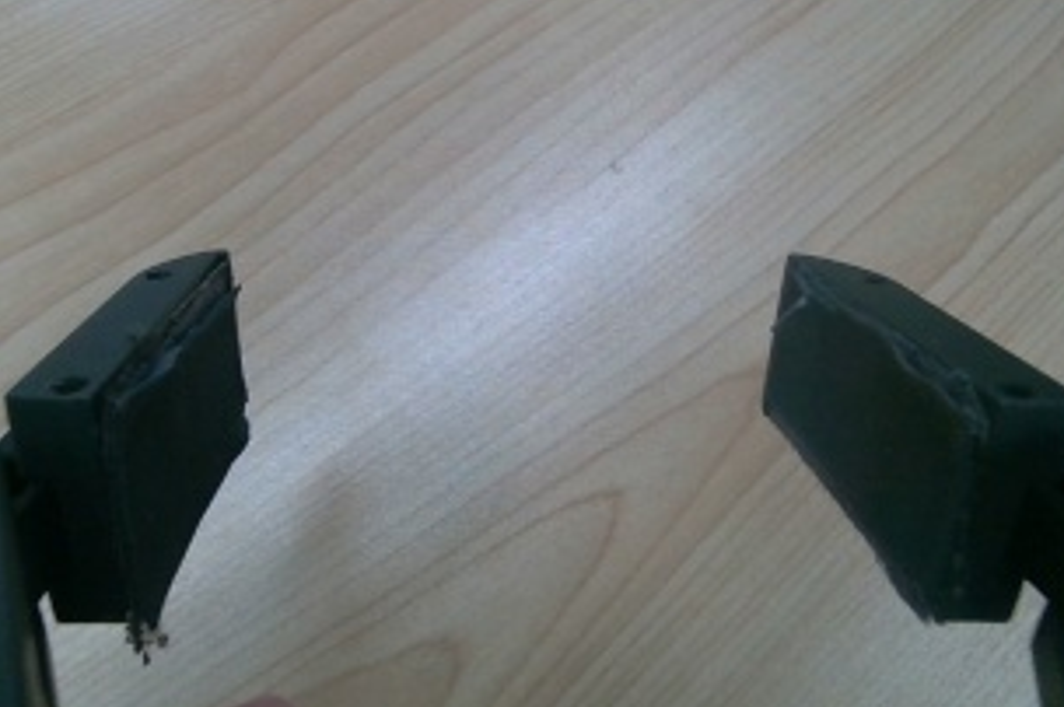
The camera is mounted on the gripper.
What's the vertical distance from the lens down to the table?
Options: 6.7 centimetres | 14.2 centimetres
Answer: 14.2 centimetres
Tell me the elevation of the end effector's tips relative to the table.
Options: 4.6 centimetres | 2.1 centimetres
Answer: 4.6 centimetres
